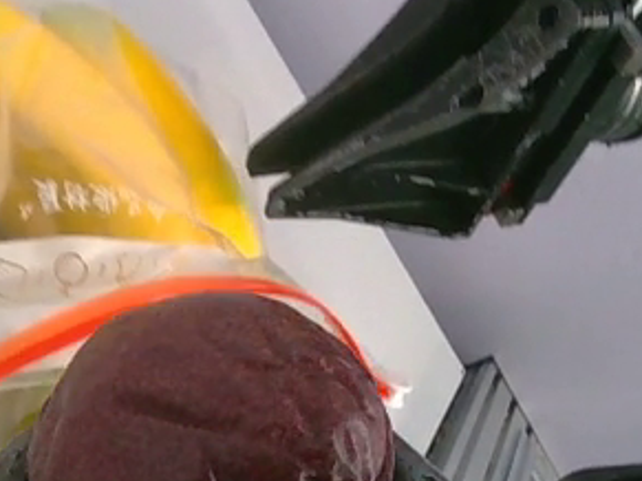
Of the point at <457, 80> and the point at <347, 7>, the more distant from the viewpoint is the point at <347, 7>.
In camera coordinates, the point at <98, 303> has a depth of 22.1cm.
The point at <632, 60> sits 27.9cm from the camera.
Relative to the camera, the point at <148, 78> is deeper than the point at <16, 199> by 8.4cm.
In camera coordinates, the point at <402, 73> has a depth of 31.8cm.
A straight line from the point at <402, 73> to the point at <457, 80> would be 2.6cm long.
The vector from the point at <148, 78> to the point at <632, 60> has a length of 16.8cm.
